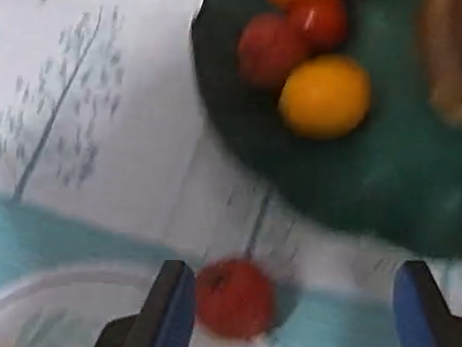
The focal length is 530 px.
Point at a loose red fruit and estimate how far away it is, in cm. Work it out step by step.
Location: (236, 295)
Endpoints: (239, 257), (239, 342)
Span in pixels = 342 - 257 = 85 px
Real span: about 3.1 cm
Distance = focal length * real span / span in pixels = 530 * 3.1 / 85 = 19.3 cm
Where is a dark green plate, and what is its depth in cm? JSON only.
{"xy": [378, 181], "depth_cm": 21.5}
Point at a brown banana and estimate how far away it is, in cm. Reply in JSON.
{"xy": [454, 27], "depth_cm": 21.1}
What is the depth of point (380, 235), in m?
0.184
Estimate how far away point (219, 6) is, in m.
0.260
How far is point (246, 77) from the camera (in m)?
0.238
